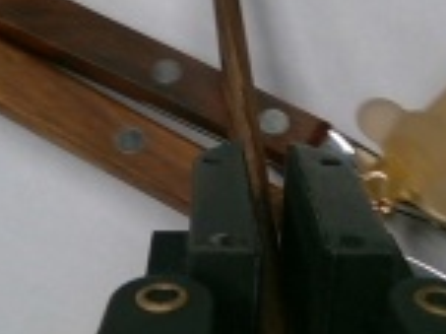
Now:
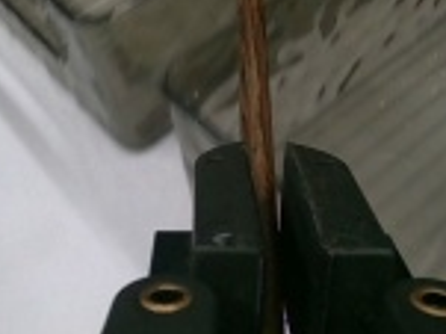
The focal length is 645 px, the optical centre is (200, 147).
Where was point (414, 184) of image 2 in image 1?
out of view
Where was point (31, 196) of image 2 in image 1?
out of view
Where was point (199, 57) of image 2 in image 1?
out of view
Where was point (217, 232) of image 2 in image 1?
on the gripper
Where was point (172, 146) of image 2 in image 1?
out of view
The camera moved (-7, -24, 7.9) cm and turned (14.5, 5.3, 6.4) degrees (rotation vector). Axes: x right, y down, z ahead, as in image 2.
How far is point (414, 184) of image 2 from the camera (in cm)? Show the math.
Match in image 1: out of view, so can't triangulate
Depth ~ 24.8 cm
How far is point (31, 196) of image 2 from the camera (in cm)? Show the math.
Match in image 1: out of view, so can't triangulate
Depth ~ 26.8 cm
